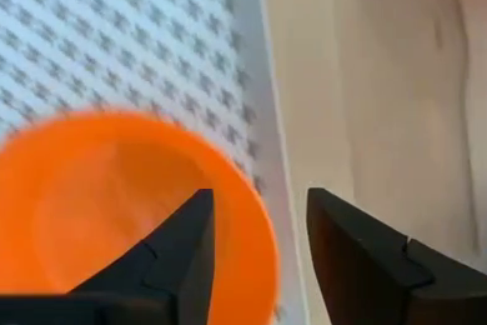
1. Robot, how far forward along the gripper's axis is the orange mini bowl seen at [84, 219] from your fingertips?
6.0 cm
2. What would it take, sideways and vertically, for the arm to point at the orange mini bowl seen at [84, 219]?
7.6 cm left, 3.9 cm down
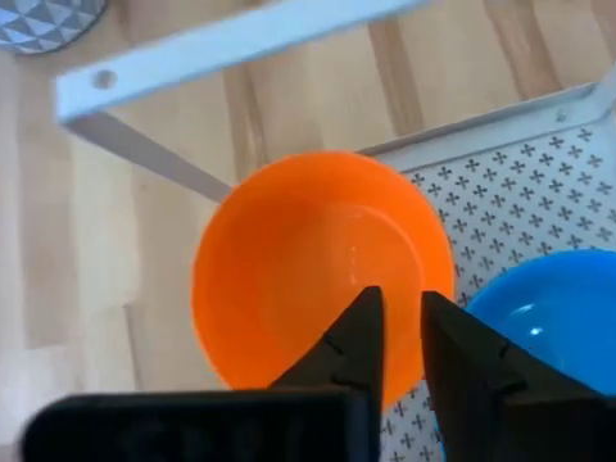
3. Robot, how far forward along the gripper's axis is the orange bowl seen at [300, 270] from your fingertips?
11.7 cm
4. What would it take, sideways and vertically, for the arm to point at the blue bowl seen at [615, 327]?
11.0 cm right, 5.6 cm down
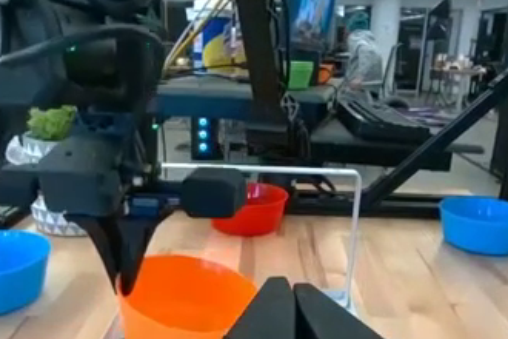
5. Robot, how far forward along the gripper's axis is the orange bowl seen at [187, 301] from your fingertips?
28.0 cm
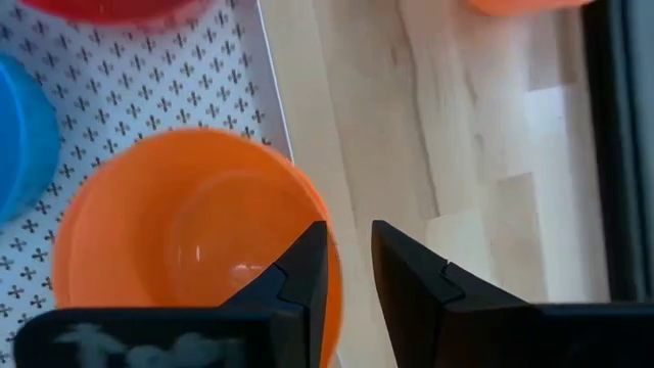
6. Robot, how far forward along the gripper's axis is the orange mini bowl seen at [175, 235] from your fingertips?
6.6 cm
